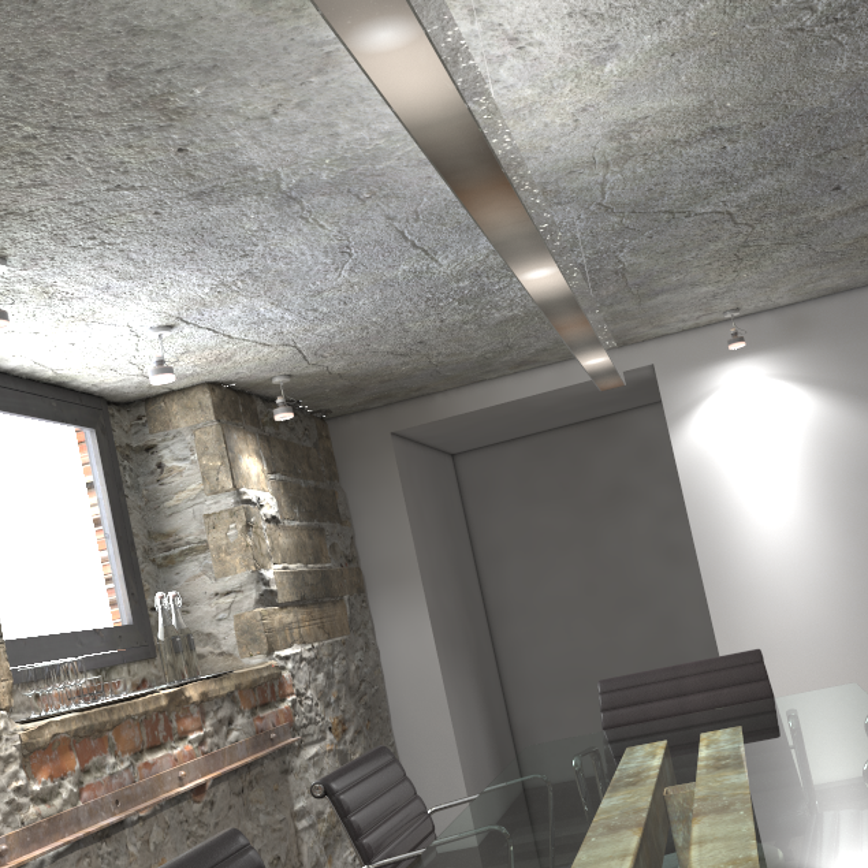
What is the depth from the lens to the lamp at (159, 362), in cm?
369.0
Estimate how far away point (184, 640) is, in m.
3.923
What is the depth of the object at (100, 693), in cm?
346.9
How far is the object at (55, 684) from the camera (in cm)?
325.7
